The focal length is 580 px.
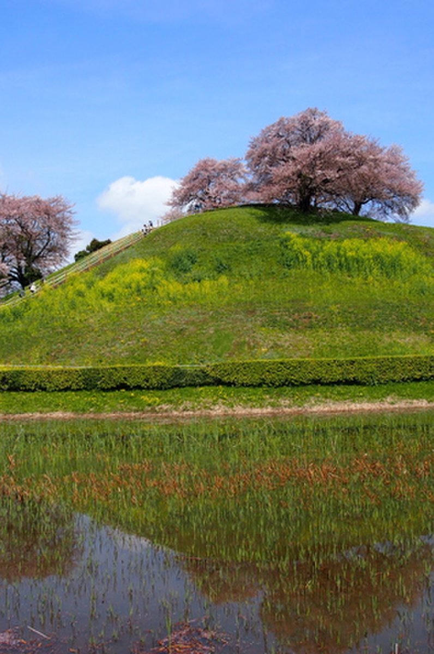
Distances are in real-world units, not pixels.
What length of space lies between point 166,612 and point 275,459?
7.76 m

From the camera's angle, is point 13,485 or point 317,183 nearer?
point 13,485

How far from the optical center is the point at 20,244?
70.5m

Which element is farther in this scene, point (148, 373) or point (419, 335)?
point (419, 335)

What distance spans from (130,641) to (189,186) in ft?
248

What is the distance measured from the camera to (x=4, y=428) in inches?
909

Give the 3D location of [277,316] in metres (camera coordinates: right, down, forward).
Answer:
(3.71, -0.65, 35.56)

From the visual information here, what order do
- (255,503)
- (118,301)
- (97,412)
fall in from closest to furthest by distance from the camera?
(255,503)
(97,412)
(118,301)

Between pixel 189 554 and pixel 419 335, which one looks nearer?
pixel 189 554

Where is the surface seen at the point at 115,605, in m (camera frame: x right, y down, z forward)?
(-1.30, 3.58, 7.48)

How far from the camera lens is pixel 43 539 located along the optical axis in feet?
32.7

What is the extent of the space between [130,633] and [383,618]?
2981 millimetres

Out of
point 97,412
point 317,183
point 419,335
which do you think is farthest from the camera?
point 317,183

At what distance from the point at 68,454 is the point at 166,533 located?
7682mm

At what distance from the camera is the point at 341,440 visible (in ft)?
56.6

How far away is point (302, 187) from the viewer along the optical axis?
176ft

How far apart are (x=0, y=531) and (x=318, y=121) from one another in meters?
52.6

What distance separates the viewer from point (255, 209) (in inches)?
2195

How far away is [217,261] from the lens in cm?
4550

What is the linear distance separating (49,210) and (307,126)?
109 ft

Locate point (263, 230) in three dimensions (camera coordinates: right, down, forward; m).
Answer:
(4.04, -8.38, 50.41)

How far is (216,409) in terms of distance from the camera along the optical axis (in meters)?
25.8

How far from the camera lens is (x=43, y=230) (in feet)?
236
